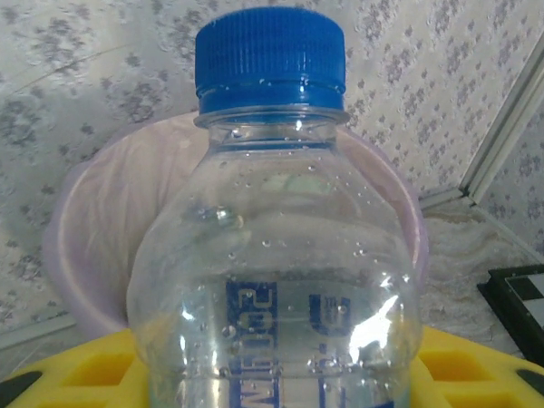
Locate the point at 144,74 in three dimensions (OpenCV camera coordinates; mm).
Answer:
(-128, -130, 354)

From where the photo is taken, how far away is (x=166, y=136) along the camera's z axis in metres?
0.338

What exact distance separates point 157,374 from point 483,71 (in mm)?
683

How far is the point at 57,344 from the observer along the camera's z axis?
0.474 metres

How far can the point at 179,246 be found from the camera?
0.070 metres

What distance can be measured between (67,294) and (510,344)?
1.901ft

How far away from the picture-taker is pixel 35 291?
0.470 meters

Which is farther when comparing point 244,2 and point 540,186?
point 540,186

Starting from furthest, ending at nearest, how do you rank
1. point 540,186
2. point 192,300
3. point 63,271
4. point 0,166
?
point 540,186, point 0,166, point 63,271, point 192,300

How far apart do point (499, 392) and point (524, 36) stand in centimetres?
69.9

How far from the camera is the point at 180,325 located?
0.062m

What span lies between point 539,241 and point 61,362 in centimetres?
86.2

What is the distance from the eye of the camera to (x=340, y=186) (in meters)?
0.076

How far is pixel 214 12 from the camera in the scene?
1.133 ft

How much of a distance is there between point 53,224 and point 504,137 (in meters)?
0.775

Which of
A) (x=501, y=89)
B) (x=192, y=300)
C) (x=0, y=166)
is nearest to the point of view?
(x=192, y=300)

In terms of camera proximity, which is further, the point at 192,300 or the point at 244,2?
the point at 244,2

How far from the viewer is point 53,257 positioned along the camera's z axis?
0.216 meters

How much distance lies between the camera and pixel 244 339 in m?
0.060

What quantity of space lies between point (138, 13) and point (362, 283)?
0.342m

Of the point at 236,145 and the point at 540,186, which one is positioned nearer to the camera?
the point at 236,145

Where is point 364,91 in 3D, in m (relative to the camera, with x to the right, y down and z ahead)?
(0.129, -0.158, 0.496)

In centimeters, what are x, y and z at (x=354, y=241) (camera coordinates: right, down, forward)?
(1.6, 0.7, 7.0)
